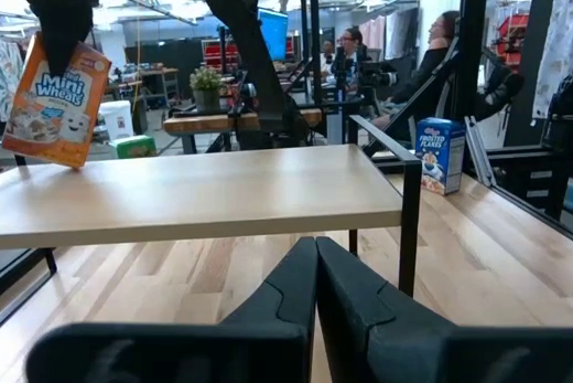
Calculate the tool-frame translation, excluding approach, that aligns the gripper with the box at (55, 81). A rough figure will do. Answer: It's 25 centimeters left and 4 centimeters up in the gripper's frame.
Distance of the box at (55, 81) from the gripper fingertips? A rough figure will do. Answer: Distance is 37 centimeters.
